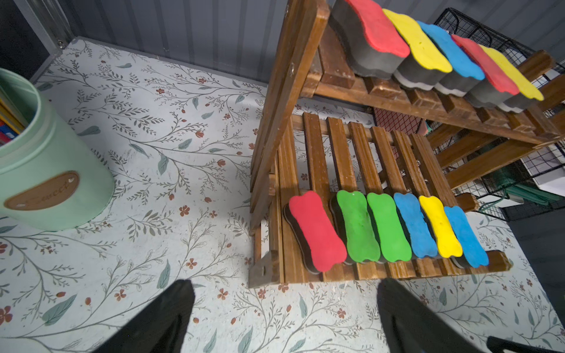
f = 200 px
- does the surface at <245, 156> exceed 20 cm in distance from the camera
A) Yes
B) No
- A
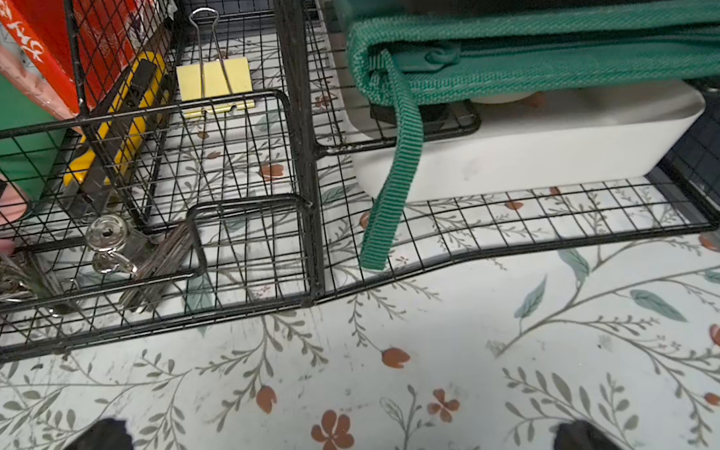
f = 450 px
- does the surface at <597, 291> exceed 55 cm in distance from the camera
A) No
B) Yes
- A
